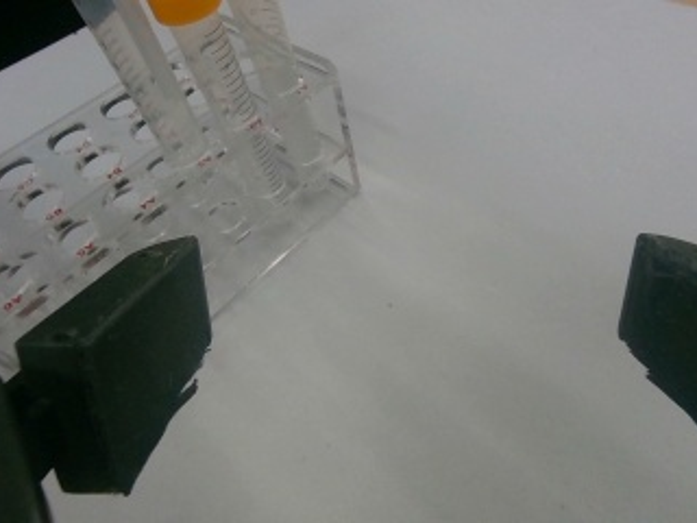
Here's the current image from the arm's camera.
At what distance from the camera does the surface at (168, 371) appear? Approx. 8.0 centimetres.
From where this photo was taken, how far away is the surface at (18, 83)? Approx. 36.1 centimetres.
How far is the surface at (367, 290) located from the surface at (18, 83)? Approx. 32.4 centimetres.
